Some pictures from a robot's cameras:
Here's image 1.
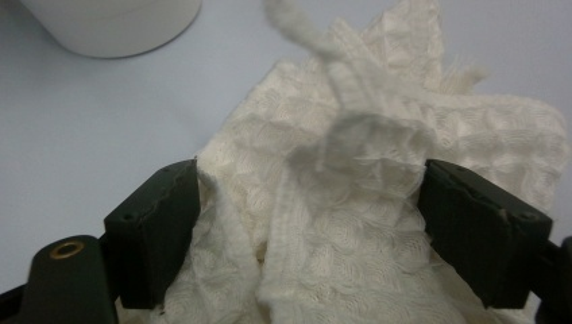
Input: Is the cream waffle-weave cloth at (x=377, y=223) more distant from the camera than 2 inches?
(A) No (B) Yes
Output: (B) Yes
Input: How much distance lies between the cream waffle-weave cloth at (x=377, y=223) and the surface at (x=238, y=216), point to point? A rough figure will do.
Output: 2 inches.
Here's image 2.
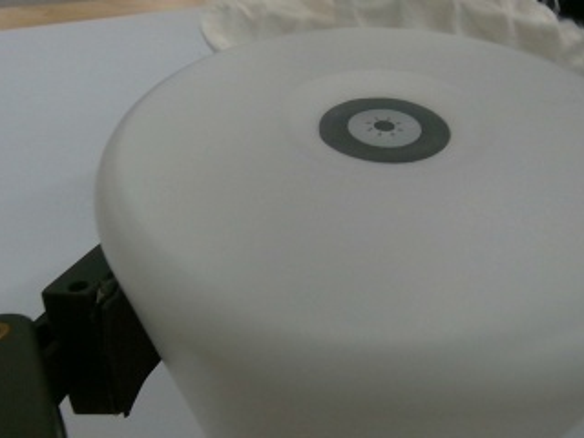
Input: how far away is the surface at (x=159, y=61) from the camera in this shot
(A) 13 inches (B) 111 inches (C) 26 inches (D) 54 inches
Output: (A) 13 inches
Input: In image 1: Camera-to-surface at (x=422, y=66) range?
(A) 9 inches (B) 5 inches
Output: (B) 5 inches
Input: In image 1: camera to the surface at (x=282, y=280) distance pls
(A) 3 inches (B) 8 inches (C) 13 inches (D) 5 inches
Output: (A) 3 inches
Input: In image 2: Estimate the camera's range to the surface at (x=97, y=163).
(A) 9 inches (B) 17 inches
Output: (A) 9 inches
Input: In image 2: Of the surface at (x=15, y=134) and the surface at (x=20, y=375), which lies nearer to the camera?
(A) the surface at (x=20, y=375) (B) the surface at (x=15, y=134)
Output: (A) the surface at (x=20, y=375)
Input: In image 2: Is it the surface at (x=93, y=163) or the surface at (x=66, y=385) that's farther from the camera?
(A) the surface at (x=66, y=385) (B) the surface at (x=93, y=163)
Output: (B) the surface at (x=93, y=163)
